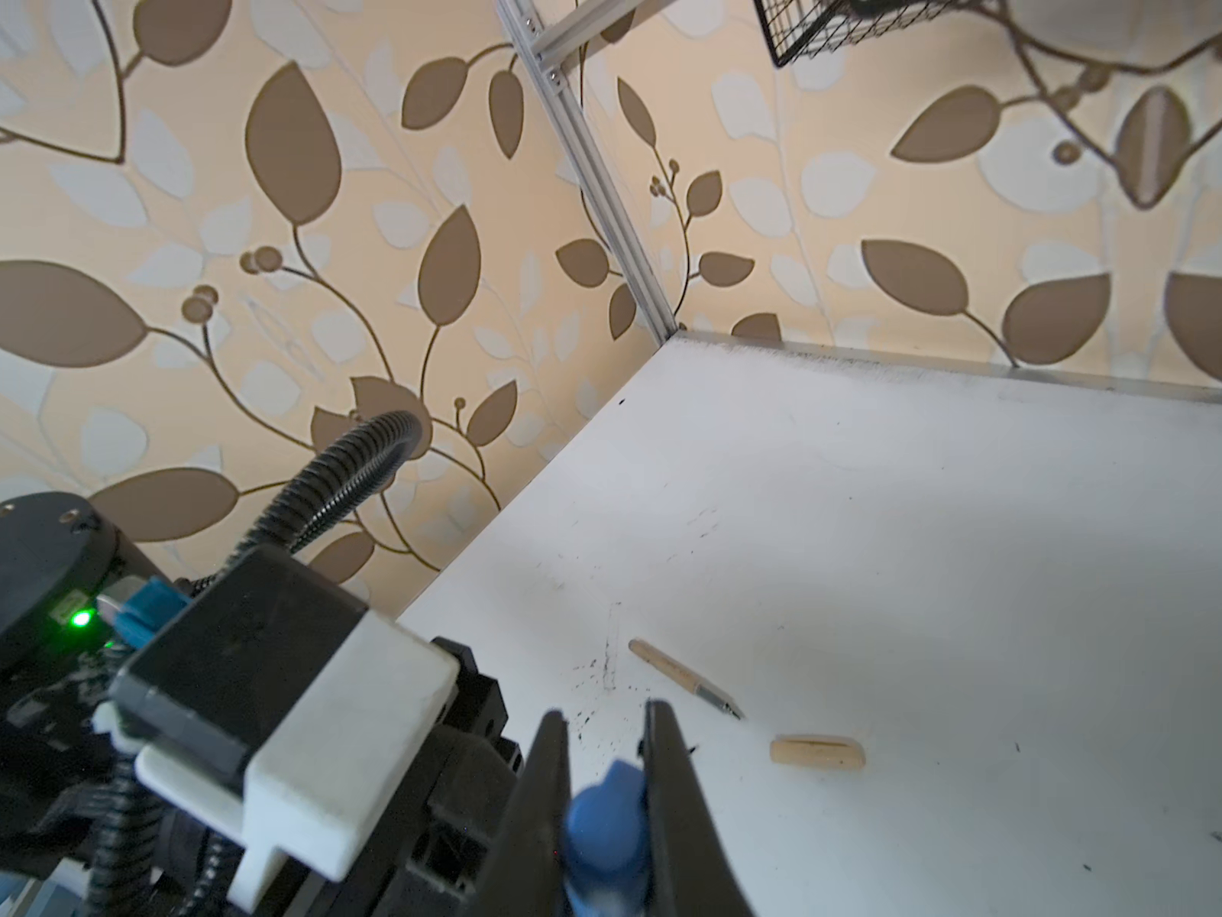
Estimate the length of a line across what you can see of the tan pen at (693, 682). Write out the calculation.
Real size ≈ 11.6 cm
Edge pixels: (630, 640), (742, 715)
Size in the image = √((742 − 630)² + (715 − 640)²) = 135 px
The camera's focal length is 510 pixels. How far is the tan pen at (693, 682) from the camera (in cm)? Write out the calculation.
Distance = focal length × real size / size in the image = 510 × 11.6 / 135 = 43.8 cm
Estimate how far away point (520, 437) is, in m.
0.829
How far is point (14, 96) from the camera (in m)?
0.465
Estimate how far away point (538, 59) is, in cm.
68.8
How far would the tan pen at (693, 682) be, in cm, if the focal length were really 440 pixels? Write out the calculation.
Distance = focal length × real size / size in the image = 440 × 11.6 / 135 = 37.8 cm
